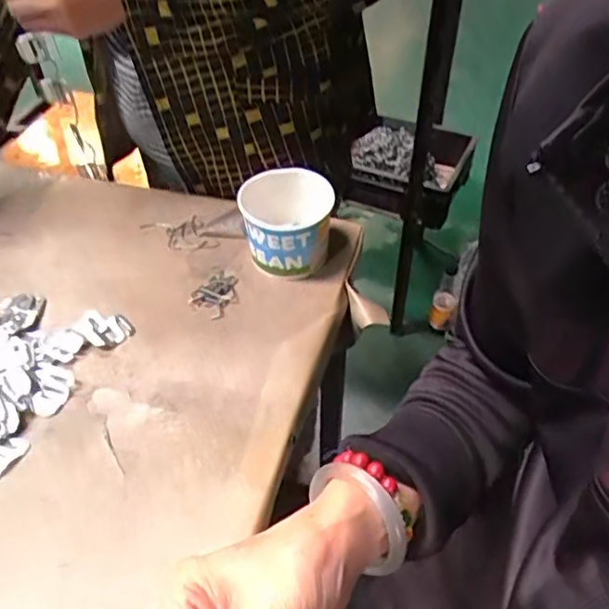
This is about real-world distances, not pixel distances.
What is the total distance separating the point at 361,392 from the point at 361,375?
0.042 m

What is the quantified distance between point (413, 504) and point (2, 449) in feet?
1.099

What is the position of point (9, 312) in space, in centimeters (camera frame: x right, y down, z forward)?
(-28.0, 0.7, 57.2)

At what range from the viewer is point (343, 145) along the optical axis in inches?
30.07

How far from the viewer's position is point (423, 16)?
1.016 metres

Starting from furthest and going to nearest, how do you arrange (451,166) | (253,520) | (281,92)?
1. (451,166)
2. (281,92)
3. (253,520)

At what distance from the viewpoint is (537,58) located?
24.5 cm

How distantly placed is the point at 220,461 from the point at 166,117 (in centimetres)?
38.7

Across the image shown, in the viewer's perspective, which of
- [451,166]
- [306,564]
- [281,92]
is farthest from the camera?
[451,166]

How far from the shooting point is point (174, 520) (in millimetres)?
440

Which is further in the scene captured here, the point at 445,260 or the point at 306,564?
the point at 445,260

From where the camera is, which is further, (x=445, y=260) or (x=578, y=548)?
(x=445, y=260)

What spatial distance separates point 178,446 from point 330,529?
217 mm

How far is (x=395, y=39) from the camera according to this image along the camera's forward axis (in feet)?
3.222

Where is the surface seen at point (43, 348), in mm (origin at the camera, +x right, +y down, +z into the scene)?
(-235, 40, 542)

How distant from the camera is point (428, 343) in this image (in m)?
1.588

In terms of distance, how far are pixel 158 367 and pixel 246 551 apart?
28.0 cm

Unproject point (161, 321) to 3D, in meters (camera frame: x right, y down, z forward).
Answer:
(-0.135, 0.016, 0.571)

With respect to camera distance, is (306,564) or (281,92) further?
(281,92)

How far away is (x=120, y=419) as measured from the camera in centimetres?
49.6

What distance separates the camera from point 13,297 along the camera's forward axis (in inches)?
23.07

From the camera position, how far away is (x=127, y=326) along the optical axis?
561 mm

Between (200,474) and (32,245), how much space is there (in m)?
0.349
